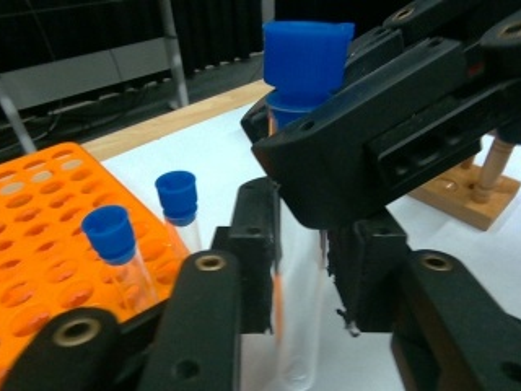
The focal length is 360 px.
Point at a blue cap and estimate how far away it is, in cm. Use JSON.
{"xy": [106, 227], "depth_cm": 12.9}
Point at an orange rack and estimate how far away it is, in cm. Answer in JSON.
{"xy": [15, 266], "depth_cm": 20.6}
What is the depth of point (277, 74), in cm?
7.4
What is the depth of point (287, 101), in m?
0.076
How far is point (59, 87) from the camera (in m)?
1.495
